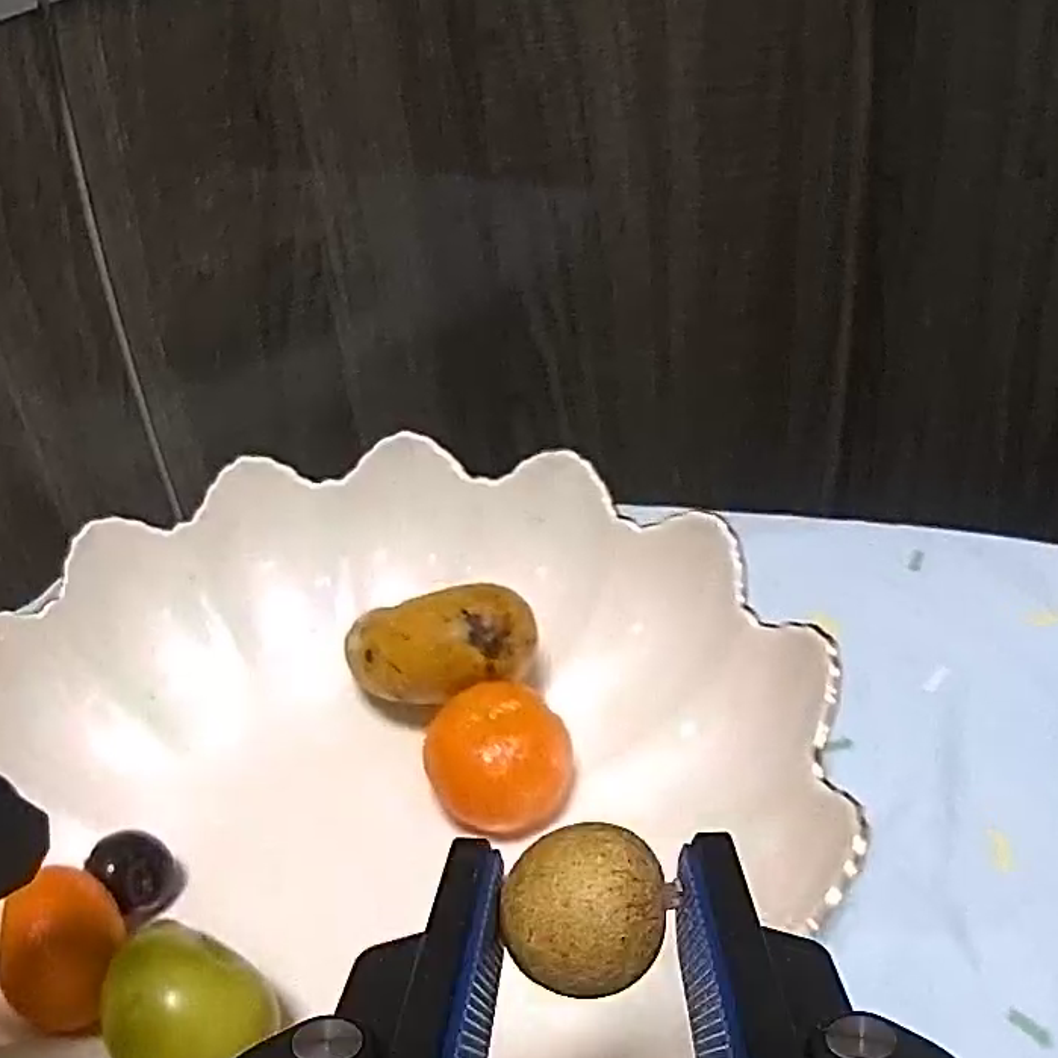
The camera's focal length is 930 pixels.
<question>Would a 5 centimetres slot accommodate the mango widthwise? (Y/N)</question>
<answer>Y</answer>
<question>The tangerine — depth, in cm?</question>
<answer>20.4 centimetres</answer>
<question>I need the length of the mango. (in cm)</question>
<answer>6.3 centimetres</answer>
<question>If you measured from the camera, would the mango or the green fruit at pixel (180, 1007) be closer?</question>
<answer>the green fruit</answer>
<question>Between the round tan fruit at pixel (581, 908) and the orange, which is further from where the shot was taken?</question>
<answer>the orange</answer>
